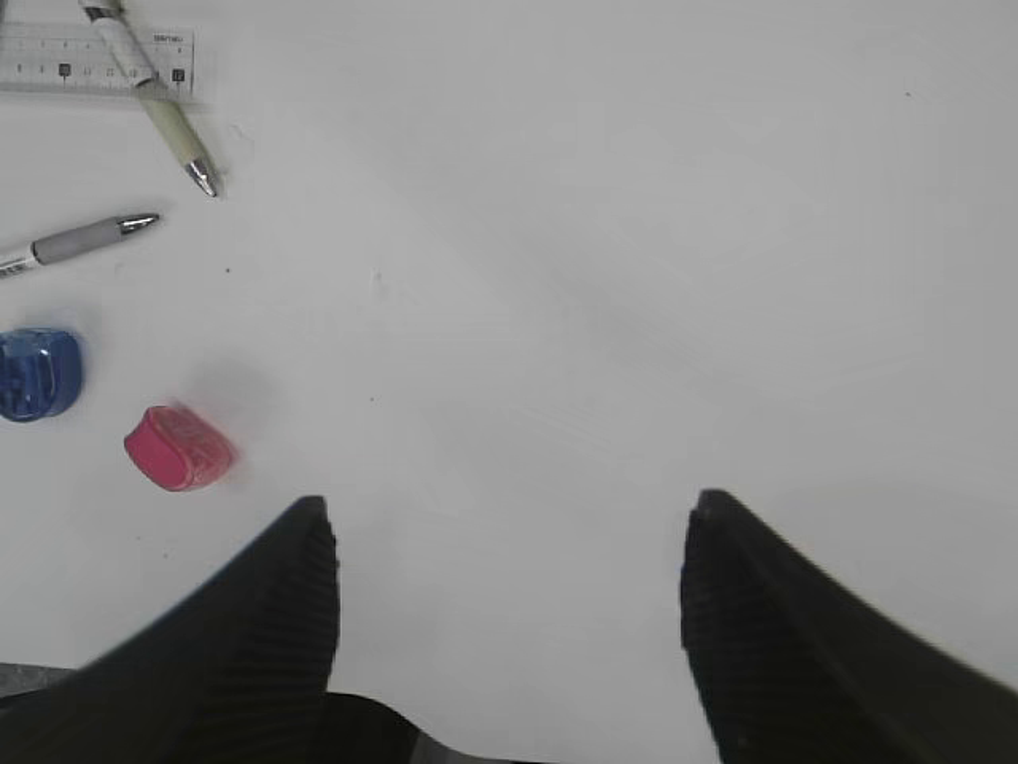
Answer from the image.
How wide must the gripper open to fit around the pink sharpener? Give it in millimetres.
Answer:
About 40 millimetres.
